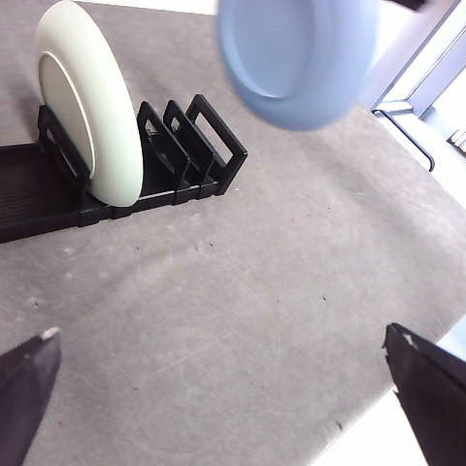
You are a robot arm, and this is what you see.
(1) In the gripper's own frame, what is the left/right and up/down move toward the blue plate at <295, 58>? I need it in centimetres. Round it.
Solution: right by 6, up by 8
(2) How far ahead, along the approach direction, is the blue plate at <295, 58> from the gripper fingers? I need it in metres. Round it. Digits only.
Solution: 0.27
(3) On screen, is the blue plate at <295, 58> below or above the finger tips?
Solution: above
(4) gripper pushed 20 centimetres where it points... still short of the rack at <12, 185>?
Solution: yes
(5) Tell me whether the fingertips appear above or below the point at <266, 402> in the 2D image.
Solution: above
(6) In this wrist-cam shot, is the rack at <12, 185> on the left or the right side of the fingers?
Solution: left
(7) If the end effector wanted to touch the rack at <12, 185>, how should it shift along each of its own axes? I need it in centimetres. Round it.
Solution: left by 23, down by 5, forward by 36
